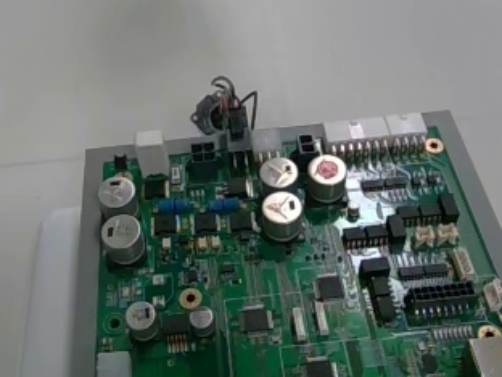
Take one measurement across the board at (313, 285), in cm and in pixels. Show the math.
Real size ~ 17.0 cm
Edge pixels: (96, 307), (493, 268)
Apparent size = sqrt((493 - 96)**2 + (307 - 268)**2) = 399 px
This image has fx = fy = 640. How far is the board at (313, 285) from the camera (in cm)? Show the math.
Depth = focal length * real size / apparent size = 640 * 17.0 / 399 = 27.3 cm
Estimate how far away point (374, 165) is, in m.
0.309
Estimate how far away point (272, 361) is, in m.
0.251
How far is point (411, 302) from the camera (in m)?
0.256
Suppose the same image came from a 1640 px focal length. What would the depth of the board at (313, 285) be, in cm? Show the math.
Depth = focal length * real size / apparent size = 1640 * 17.0 / 399 = 69.9 cm
